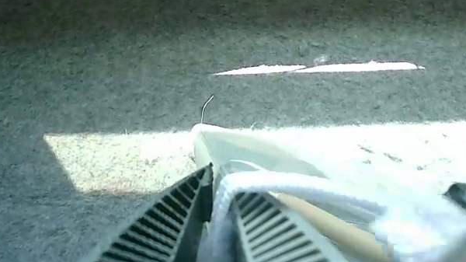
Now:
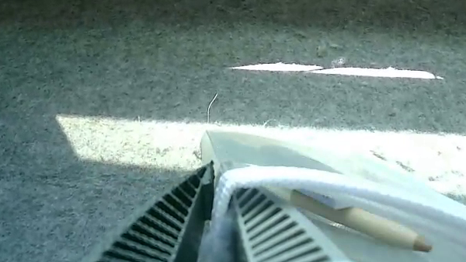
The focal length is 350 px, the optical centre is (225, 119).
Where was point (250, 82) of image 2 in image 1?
[234, 86]
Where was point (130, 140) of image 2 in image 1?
[118, 153]
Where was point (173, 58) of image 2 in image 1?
[157, 69]
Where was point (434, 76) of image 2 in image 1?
[416, 66]
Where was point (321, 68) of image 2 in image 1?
[304, 67]
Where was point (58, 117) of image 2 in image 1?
[46, 137]
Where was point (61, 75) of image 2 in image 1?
[46, 94]
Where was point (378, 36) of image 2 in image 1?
[358, 31]
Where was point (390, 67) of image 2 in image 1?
[371, 60]
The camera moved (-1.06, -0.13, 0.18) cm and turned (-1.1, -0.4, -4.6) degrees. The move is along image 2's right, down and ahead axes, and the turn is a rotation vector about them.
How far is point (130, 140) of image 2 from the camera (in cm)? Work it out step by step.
Match in image 1: (118, 153)
Lens distortion: small
Without the rotation = (118, 153) rotated by (1.1, 0.4, 4.6) degrees = (119, 138)
Disparity in x = 119 − 130 = -11 px
Pixels from centre = 119 − 225 = -106 px
Depth = (focal length × move right − pixels from centre × move ahead) ÷ disparity = (350 × (-1.06) − (-106) × 0.18) ÷ (-11) = (-371 − (-19.08)) ÷ (-11) = -351.92 ÷ (-11) = 32.0 cm
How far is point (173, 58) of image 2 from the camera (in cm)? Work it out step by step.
Match in image 1: (157, 69)
Lens distortion: small
Without the rotation = (157, 69) rotated by (1.1, 0.4, 4.6) degrees = (164, 57)
Disparity in x = 164 − 173 = -9 px, too small to triangulate
Estimated depth ≈ 36.6 cm
